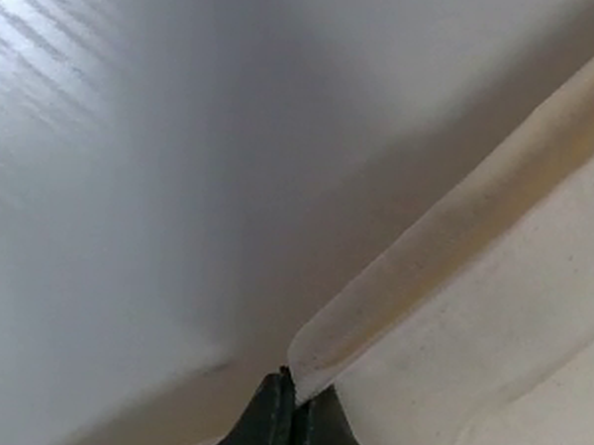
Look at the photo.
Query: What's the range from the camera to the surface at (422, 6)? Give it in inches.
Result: Approximately 5.7 in.
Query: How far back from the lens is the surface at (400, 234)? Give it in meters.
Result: Approximately 0.165 m.
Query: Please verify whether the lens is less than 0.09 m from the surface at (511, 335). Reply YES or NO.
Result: NO.
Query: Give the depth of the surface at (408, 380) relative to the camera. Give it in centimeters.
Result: Approximately 17.4 cm.
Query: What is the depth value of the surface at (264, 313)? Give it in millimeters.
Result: Approximately 171 mm.
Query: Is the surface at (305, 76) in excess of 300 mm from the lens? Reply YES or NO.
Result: NO.
